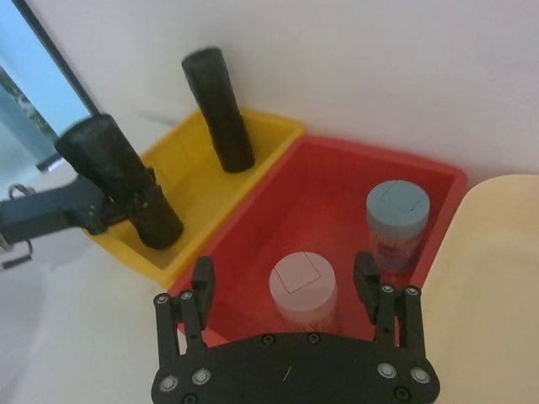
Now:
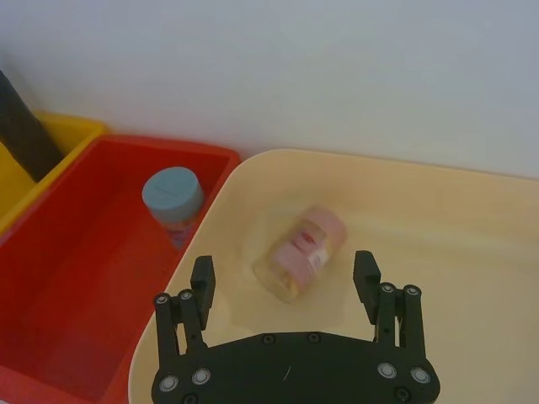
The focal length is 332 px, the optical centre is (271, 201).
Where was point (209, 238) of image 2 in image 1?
[439, 264]
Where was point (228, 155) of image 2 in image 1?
[453, 173]
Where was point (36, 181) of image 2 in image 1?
[228, 171]
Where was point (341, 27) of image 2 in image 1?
out of view
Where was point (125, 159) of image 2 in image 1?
[323, 162]
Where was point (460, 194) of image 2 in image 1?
out of view
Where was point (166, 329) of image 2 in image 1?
on the gripper
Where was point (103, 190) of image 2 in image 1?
[296, 190]
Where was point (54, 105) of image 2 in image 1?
[256, 103]
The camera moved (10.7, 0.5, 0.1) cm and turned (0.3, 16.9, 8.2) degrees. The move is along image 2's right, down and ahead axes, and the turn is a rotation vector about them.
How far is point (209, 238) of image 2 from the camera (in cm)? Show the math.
In image 1: (439, 264)
Lens distortion: small
Without the rotation = (439, 264) rotated by (-0.3, -16.9, -8.2) degrees = (336, 244)
Shift in x = 336 - 209 = 127 px
Pixels from centre = 336 - 271 = 65 px
Depth = (focal length * move right - pixels from centre * move ahead) / shift = (332 * 10.7 - 65 * 0.1) / 127 = (3552.4 - 6.5) / 127 = 3545.9 / 127 = 27.9 cm
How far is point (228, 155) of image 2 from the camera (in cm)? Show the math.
In image 1: (453, 173)
Lens distortion: small
Without the rotation = (453, 173) rotated by (-0.3, -16.9, -8.2) degrees = (336, 161)
Shift in x = 336 - 228 = 108 px
Pixels from centre = 336 - 271 = 65 px
Depth = (focal length * move right - pixels from centre * move ahead) / shift = (332 * 10.7 - 65 * 0.1) / 108 = (3552.4 - 6.5) / 108 = 3545.9 / 108 = 32.8 cm
